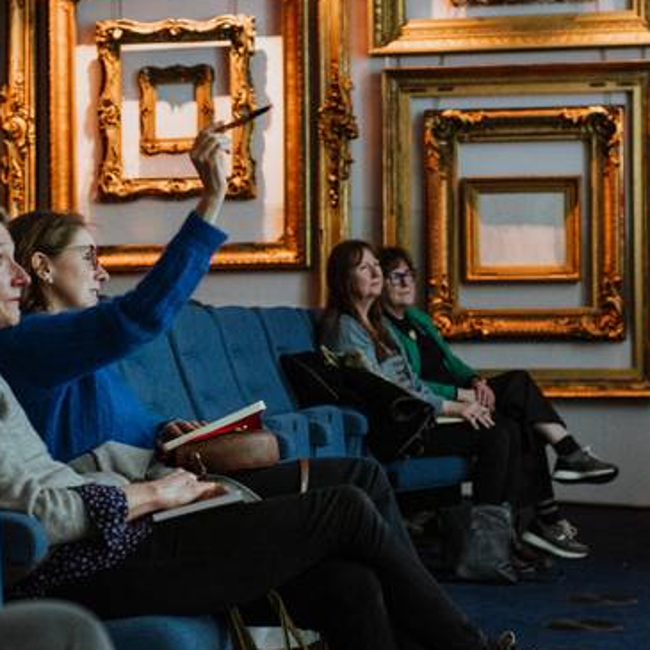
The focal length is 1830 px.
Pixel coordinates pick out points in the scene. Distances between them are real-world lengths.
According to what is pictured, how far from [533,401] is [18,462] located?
13.3 ft

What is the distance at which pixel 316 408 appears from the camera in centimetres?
528

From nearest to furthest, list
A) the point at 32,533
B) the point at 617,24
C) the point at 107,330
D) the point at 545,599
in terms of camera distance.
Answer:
the point at 32,533
the point at 107,330
the point at 545,599
the point at 617,24

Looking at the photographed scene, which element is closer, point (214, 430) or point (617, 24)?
point (214, 430)

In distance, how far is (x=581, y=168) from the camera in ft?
25.2

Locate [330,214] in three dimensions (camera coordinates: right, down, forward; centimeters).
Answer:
(2, -47, 777)

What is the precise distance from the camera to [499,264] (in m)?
7.72

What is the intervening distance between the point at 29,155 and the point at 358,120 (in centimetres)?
145

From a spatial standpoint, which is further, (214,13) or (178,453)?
(214,13)

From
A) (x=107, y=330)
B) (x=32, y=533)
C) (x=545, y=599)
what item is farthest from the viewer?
(x=545, y=599)

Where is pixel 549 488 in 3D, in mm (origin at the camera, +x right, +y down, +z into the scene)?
(779, 568, 6383)

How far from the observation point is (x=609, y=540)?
267 inches

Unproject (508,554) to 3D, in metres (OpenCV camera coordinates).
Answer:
(0.58, 0.73, 5.86)

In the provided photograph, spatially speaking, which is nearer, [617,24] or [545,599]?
[545,599]

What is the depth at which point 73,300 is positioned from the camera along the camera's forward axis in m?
3.50

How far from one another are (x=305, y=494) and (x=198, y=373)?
2021 millimetres

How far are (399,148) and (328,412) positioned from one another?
269cm

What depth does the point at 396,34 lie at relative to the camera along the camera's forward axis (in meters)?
7.74

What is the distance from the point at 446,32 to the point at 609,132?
2.65 ft

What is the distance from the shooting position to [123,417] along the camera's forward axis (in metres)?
3.49

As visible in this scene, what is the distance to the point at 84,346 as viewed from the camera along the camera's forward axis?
3.10 metres

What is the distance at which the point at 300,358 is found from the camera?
19.0ft

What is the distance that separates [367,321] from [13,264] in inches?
143
